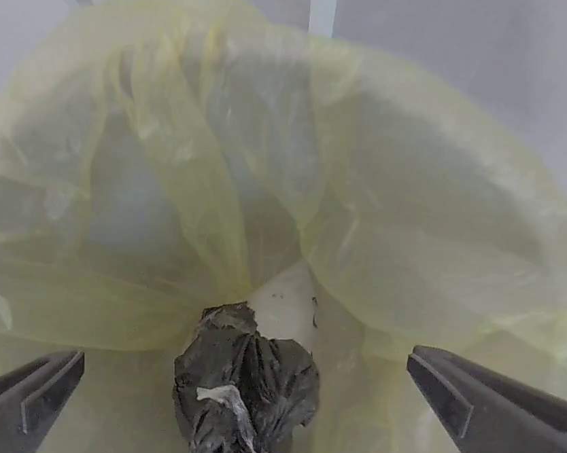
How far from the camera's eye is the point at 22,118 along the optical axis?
0.096 meters

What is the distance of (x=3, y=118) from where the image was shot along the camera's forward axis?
95 mm

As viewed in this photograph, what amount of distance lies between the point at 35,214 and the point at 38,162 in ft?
0.066

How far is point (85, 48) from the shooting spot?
0.100 meters

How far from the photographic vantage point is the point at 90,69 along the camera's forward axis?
98 millimetres

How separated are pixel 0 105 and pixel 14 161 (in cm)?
2.3

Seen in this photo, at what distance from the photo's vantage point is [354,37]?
1.247 feet

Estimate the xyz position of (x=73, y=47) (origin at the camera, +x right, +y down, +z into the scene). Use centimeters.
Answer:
(-7.5, -6.3, 10.1)

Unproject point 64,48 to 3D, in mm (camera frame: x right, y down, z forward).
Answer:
(-79, -63, 102)

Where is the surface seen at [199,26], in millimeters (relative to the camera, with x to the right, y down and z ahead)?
(-26, -65, 101)

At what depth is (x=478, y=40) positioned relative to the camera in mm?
381

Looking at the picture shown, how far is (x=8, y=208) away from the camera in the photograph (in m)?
0.103

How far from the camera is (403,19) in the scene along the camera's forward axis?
0.388 meters

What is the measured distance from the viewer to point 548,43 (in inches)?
15.07
